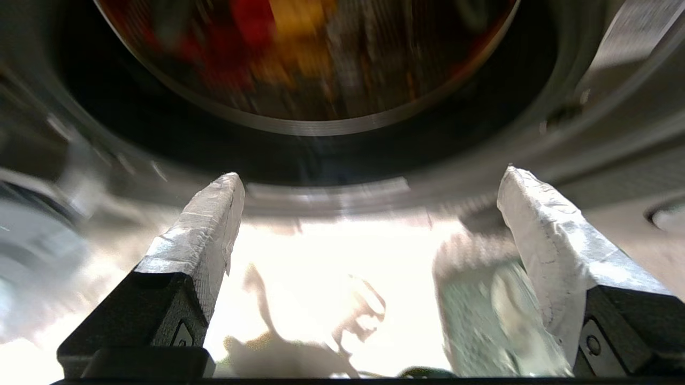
I need the actual distance from point (342, 162) to point (287, 51), not the on-screen one.
Answer: roughly 303 mm
What depth would a depth sensor at the camera report for point (448, 327)?
Answer: It's 837 mm away.
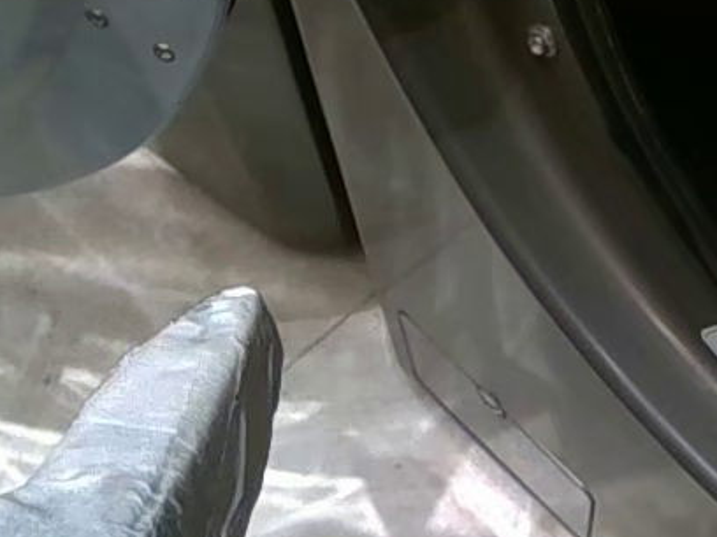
I need the actual distance from the washer located at (607, 425) to point (260, 193), not the on-screen one.
Answer: roughly 397 mm
What depth would a depth sensor at the camera report for the washer located at (607, 425)?
Answer: It's 512 mm away.
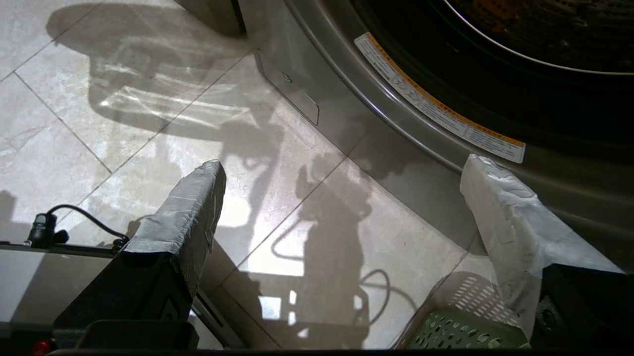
I need the actual distance from the floor located at (74, 114) to point (343, 257), not the on-screen one.
Answer: roughly 681 mm
What depth would a depth sensor at the camera report for the floor located at (74, 114)?
Answer: It's 713 mm away.
